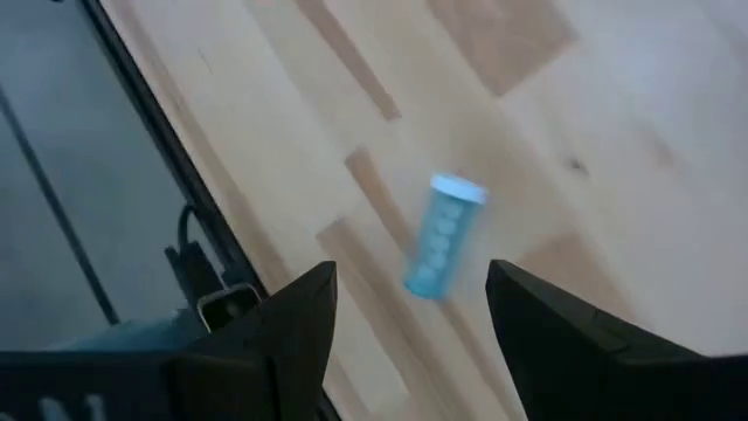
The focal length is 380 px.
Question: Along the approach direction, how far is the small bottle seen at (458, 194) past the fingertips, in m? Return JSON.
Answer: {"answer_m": 0.072}

